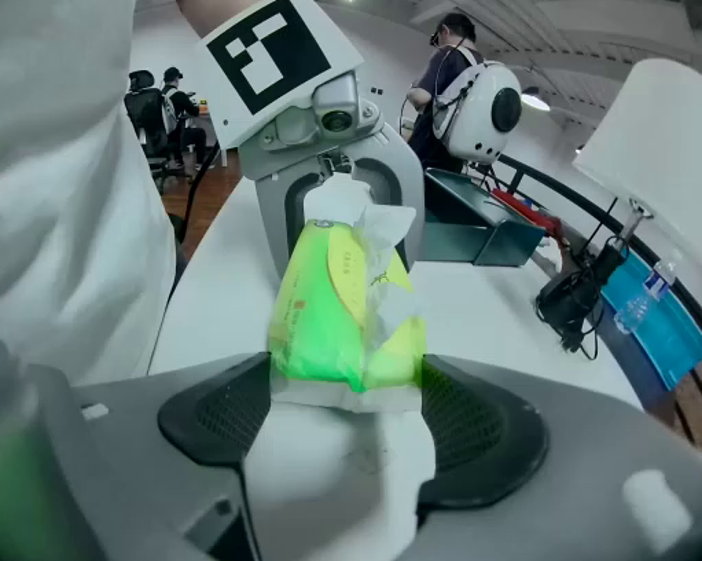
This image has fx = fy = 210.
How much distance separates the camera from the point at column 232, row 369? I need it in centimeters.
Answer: 7.1 cm
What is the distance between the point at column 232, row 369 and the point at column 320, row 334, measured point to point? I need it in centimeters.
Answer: 3.8 cm
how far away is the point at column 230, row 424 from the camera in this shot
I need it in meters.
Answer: 0.057 m
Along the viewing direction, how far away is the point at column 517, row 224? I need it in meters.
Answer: 0.286 m
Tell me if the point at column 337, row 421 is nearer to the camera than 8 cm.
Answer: No
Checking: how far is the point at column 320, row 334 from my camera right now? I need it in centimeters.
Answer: 8.9 cm
